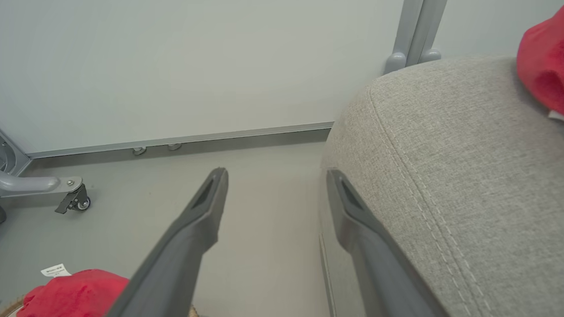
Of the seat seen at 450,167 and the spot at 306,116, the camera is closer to the seat seen at 450,167.
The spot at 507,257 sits 12.3 centimeters from the camera.
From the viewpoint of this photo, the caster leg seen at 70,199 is 53.9 centimeters away.
